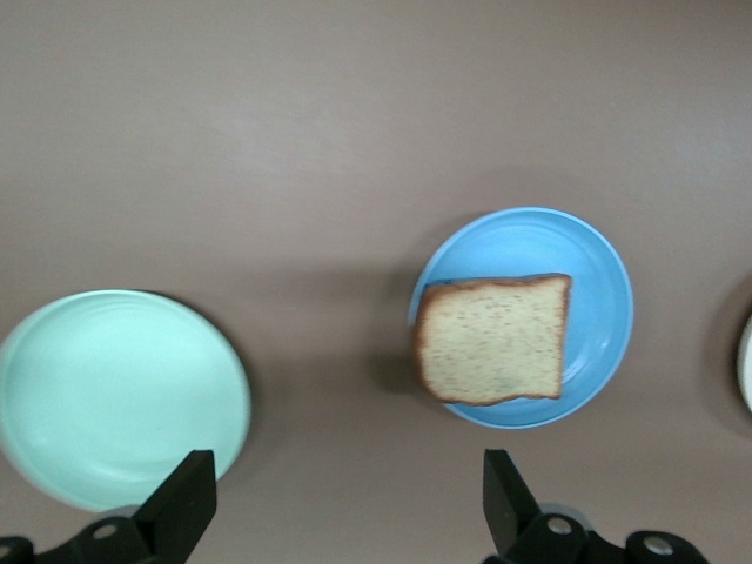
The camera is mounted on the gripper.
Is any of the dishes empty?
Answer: Yes, one of the dishes has nothing on it.
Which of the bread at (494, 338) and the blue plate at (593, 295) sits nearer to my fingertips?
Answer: The bread
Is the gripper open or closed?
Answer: The gripper is open.
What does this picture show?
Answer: Seen from above, a slice of bread rests on a blue plate, with an empty pale green plate to its left, the edge of a white object at the right, and black gripper fingers at the bottom.
